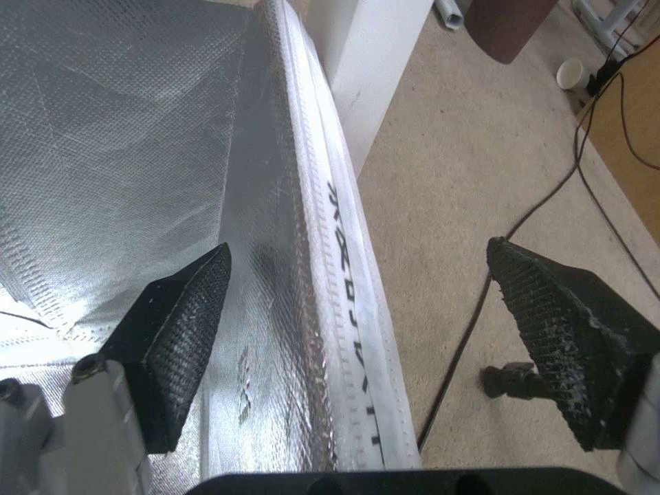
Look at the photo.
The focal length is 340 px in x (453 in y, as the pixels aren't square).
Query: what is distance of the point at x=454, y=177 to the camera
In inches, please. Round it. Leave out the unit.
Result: 26
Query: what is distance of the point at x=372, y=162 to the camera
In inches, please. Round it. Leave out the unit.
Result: 23
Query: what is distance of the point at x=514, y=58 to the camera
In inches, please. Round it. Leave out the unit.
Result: 42
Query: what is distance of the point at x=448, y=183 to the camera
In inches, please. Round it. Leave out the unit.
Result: 26
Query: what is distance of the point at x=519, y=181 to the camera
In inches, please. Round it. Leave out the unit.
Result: 30
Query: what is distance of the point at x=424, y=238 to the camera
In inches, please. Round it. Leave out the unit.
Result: 22
